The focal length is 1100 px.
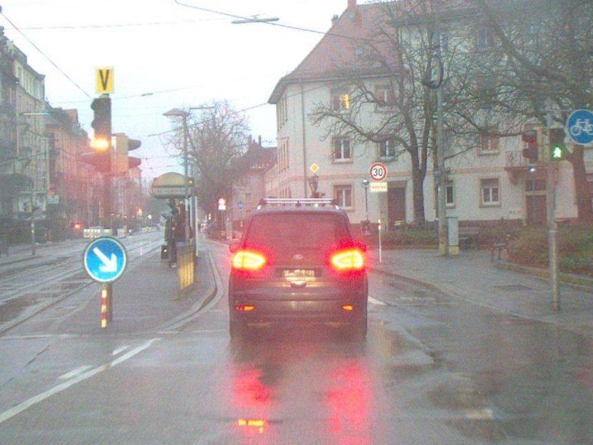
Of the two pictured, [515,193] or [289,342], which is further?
[515,193]

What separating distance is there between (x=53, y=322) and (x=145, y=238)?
174 centimetres

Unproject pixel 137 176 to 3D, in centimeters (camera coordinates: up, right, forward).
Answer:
(65, -233, 1624)

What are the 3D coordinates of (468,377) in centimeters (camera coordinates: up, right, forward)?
(-142, 165, 1056)

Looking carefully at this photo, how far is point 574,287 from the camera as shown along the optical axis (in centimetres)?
2216

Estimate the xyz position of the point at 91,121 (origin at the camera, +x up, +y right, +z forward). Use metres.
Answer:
(1.41, -3.00, 16.19)

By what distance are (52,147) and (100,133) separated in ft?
2.54

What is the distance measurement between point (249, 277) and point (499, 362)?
3.50 meters

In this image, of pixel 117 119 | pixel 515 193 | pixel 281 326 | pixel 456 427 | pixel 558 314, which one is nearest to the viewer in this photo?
pixel 456 427

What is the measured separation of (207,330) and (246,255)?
2.47 meters

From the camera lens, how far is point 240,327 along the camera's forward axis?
16129mm

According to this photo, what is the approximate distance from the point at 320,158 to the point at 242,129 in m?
56.0

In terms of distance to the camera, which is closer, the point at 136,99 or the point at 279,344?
the point at 279,344

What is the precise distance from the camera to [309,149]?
7245cm

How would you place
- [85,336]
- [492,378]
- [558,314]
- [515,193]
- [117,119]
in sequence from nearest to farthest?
[492,378], [85,336], [117,119], [558,314], [515,193]

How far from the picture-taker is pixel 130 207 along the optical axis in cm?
1614

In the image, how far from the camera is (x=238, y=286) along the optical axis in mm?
13676

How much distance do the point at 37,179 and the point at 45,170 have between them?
19 cm

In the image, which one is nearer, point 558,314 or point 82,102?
point 82,102

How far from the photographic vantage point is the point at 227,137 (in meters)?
16.4

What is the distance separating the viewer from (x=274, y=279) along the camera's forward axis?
44.8ft

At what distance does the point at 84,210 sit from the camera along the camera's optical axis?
16007 millimetres

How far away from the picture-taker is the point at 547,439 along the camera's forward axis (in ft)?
24.9
